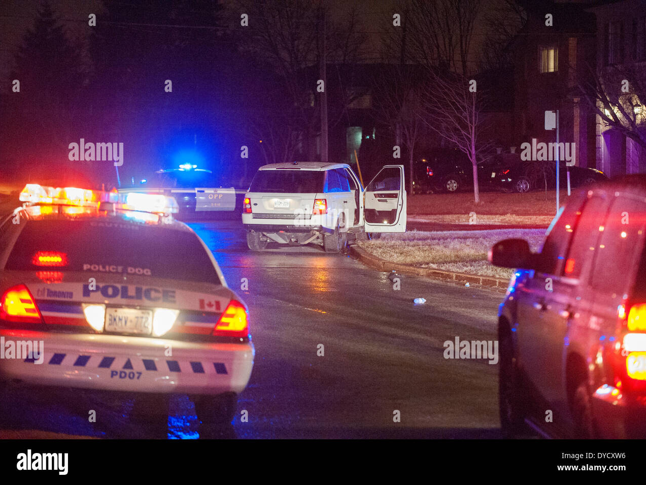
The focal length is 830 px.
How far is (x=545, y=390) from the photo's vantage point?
476cm

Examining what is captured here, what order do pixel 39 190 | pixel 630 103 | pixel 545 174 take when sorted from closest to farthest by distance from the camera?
1. pixel 39 190
2. pixel 630 103
3. pixel 545 174

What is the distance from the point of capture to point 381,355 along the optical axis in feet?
26.7

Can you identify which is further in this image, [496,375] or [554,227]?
[496,375]

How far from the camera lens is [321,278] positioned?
13961mm

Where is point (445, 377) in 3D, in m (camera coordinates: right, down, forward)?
(1.08, 1.19, 7.32)

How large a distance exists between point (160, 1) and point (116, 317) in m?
51.2

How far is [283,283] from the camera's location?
13217mm

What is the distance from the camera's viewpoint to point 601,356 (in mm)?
3725

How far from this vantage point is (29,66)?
208 ft

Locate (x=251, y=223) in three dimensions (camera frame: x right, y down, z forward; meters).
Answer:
(-1.49, -0.40, 17.17)

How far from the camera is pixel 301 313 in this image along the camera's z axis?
10.5 metres

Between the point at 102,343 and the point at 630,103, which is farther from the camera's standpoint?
the point at 630,103

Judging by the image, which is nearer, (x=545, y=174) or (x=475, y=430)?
(x=475, y=430)

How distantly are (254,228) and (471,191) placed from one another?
2229cm

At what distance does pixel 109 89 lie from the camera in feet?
167

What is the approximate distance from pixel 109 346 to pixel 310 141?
1586 inches

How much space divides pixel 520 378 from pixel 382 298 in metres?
6.44

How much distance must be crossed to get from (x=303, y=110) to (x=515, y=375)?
1509 inches

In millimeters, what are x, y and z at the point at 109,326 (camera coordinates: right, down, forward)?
(-1372, 542, 5321)

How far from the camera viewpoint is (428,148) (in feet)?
148

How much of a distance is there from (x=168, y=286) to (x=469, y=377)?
3136 mm

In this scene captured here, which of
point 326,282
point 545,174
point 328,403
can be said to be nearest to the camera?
point 328,403
